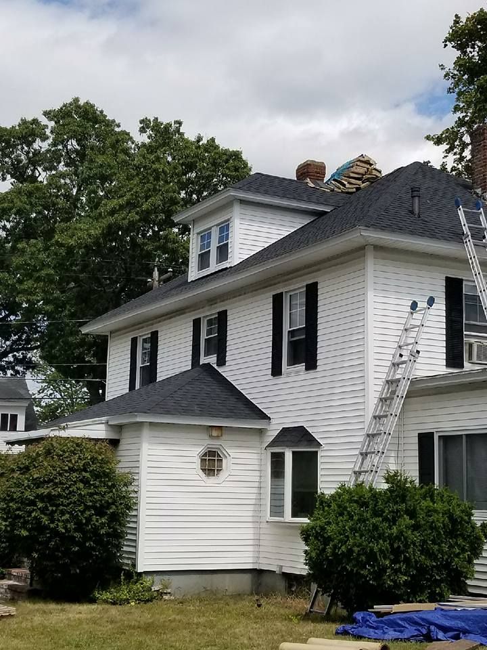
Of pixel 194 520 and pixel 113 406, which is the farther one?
pixel 113 406

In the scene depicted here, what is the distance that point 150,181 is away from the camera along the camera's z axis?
37.2m

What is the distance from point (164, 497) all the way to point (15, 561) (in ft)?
17.4

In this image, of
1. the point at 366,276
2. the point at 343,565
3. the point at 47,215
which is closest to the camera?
the point at 343,565

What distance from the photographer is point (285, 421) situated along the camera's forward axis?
57.0 ft

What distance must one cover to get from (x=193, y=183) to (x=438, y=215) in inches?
893

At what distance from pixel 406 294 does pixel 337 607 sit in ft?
18.0

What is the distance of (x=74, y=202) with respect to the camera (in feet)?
137

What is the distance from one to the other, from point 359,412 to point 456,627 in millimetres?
5110

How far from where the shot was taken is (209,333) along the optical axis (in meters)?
20.6

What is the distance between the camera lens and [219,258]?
2106cm

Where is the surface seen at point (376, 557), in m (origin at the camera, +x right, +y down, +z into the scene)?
(1.82, 3.18, 12.20)

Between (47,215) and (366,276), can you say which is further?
(47,215)

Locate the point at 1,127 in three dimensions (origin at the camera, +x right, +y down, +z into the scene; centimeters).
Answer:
(-1201, -979, 4419)

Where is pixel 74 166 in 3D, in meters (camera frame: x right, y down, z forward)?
(-8.16, -7.64, 43.03)

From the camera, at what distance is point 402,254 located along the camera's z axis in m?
15.9

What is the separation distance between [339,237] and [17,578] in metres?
9.55

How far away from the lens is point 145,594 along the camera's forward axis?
51.6 feet

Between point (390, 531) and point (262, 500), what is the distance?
5731 millimetres

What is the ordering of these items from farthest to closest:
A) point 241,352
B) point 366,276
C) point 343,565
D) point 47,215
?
point 47,215, point 241,352, point 366,276, point 343,565

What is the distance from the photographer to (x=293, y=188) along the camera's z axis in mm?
21531

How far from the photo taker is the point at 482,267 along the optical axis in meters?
17.0
